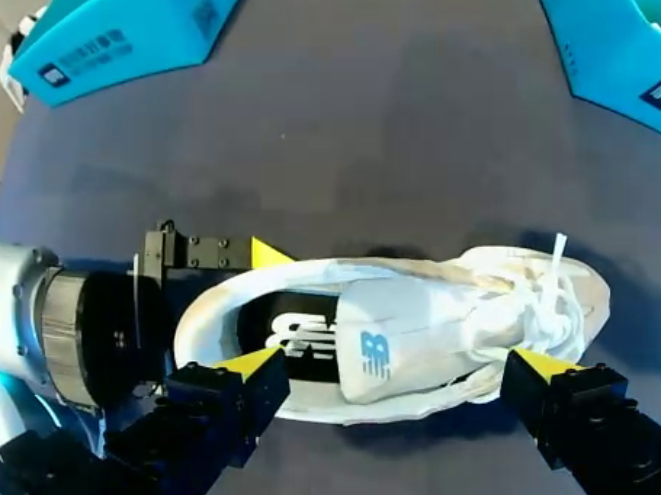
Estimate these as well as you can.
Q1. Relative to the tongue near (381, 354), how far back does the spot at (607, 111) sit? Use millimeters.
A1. The spot at (607, 111) sits 85 mm further back.

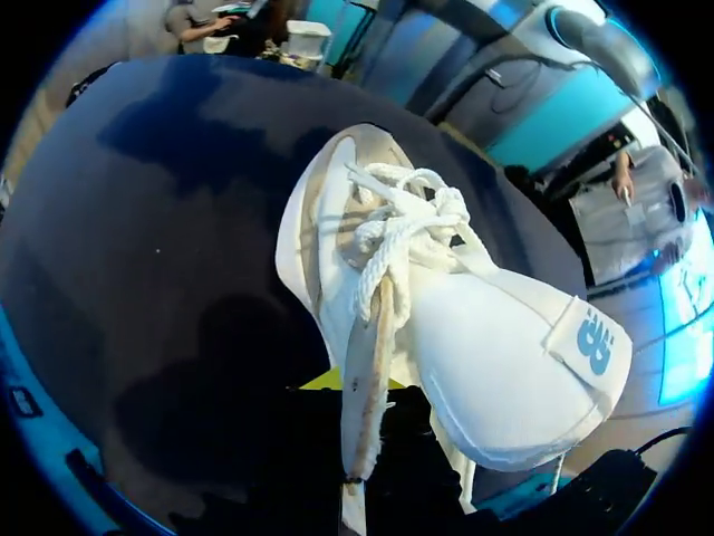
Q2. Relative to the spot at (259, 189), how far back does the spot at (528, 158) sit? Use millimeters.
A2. The spot at (528, 158) sits 1547 mm further back.

